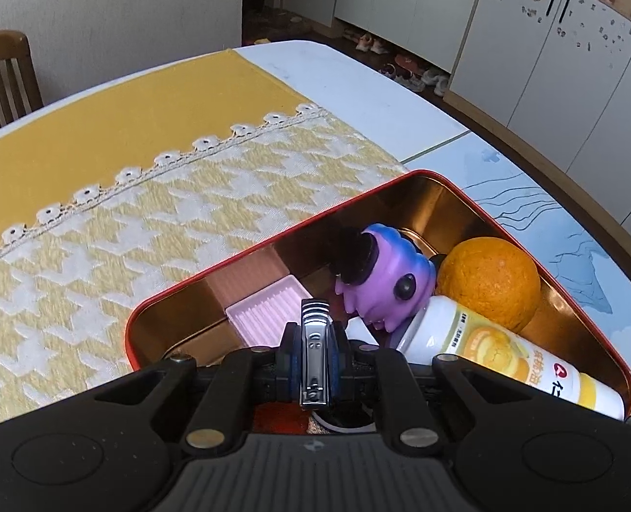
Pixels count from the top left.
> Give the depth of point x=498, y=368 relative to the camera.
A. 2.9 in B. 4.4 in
B
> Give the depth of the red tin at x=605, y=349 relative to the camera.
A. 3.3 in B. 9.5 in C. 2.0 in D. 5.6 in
D
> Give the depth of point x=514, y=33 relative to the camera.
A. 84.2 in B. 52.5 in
B
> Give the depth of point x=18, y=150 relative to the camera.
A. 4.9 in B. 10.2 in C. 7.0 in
B
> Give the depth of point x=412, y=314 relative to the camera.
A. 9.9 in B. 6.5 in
B
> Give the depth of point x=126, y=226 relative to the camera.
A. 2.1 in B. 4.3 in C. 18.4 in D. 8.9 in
D
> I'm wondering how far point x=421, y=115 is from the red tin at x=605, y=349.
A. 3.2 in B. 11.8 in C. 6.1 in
B
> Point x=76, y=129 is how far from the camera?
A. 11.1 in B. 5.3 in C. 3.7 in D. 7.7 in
A
